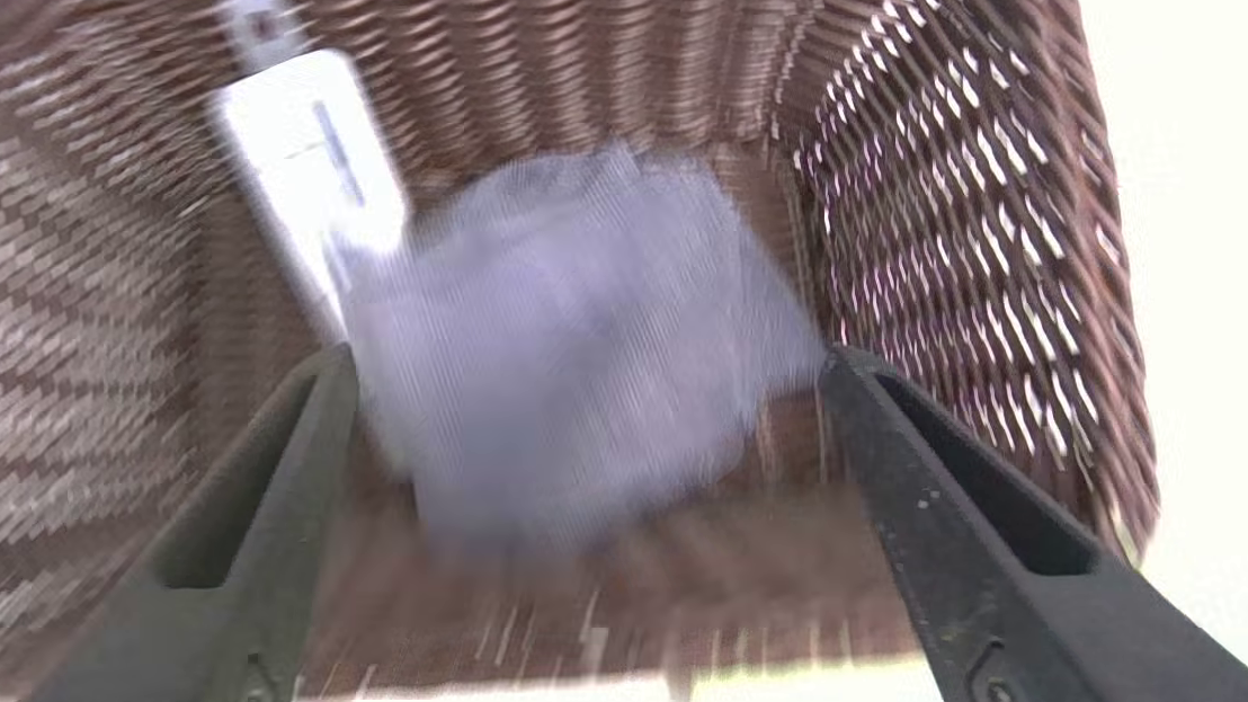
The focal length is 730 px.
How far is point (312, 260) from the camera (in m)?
0.283
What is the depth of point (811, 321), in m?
0.275
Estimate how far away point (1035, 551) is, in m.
0.082
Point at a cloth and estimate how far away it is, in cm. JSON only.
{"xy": [569, 352], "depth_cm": 27.5}
